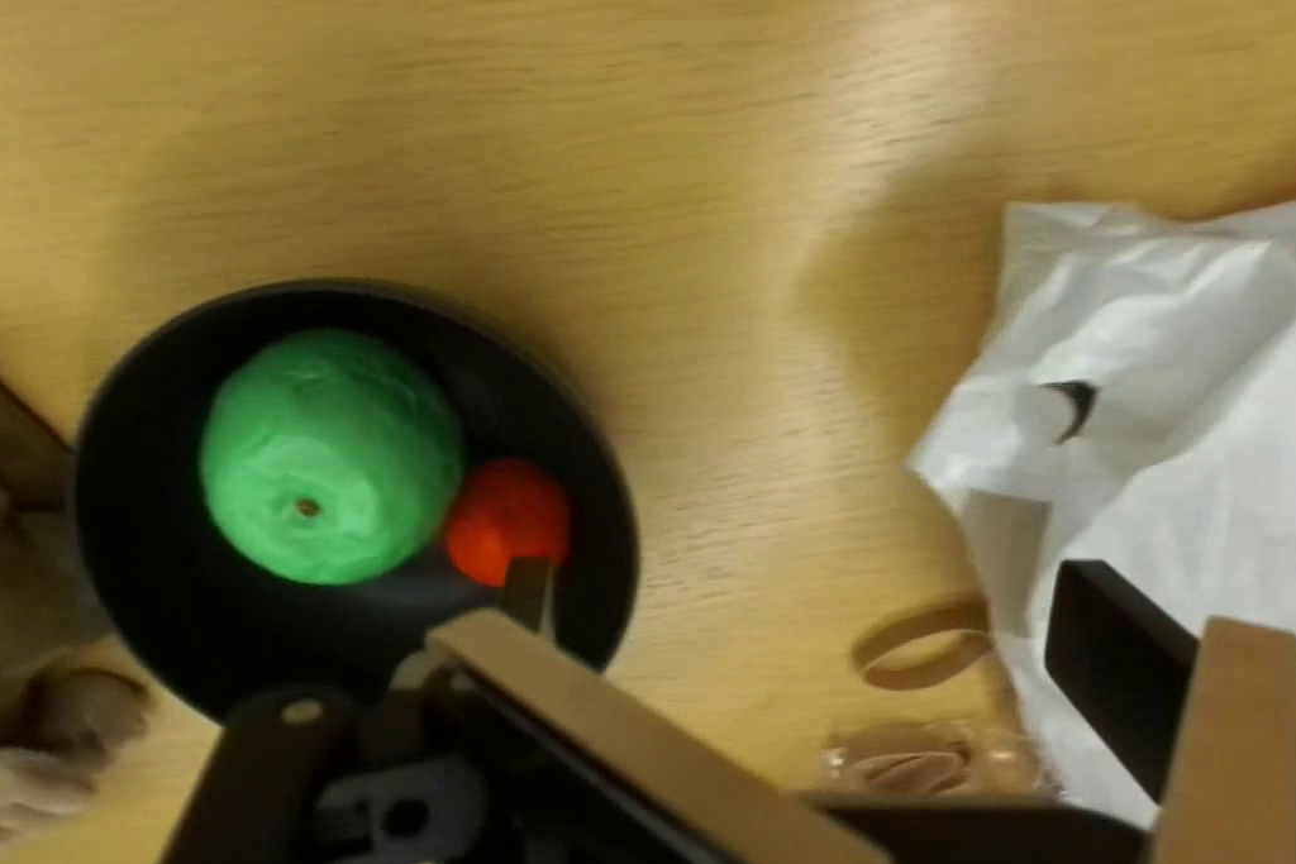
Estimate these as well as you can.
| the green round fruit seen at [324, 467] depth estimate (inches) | 10.3 |
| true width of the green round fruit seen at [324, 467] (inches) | 2.9 |
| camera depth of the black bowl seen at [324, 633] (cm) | 34.6 |
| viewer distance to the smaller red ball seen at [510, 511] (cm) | 29.7 |
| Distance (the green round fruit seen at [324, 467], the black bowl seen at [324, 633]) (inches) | 4.2 |
